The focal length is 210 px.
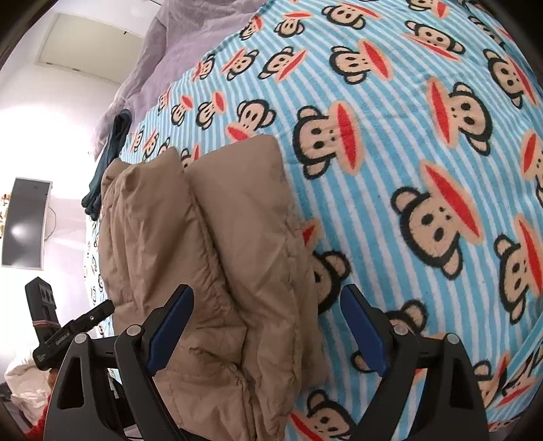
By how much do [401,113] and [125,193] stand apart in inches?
8.94

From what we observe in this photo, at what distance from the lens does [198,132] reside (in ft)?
0.970

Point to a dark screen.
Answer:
(25, 221)

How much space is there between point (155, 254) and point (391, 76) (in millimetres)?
260

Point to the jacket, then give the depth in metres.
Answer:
(217,257), 0.127 metres

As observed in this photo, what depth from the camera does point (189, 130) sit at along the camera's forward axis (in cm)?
31.5

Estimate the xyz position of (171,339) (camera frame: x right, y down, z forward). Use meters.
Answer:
(-0.042, 0.048, 0.077)

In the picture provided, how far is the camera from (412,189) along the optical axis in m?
0.130

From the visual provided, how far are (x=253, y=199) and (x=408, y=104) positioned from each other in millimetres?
168

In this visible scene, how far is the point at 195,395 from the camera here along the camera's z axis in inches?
4.27

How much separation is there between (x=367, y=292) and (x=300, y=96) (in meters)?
0.206

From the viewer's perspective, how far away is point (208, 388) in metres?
0.109

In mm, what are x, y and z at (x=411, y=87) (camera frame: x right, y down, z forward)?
(139, -138, 125)

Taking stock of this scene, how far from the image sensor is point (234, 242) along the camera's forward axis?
0.384 ft

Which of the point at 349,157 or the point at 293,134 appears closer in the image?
the point at 349,157

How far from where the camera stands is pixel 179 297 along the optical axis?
9.4cm

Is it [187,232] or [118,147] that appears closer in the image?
[187,232]

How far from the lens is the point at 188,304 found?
0.333ft

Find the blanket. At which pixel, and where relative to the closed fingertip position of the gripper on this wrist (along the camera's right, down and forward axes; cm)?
[407, 169], offset (11.2, -8.6, 0.4)

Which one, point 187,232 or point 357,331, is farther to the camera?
point 187,232
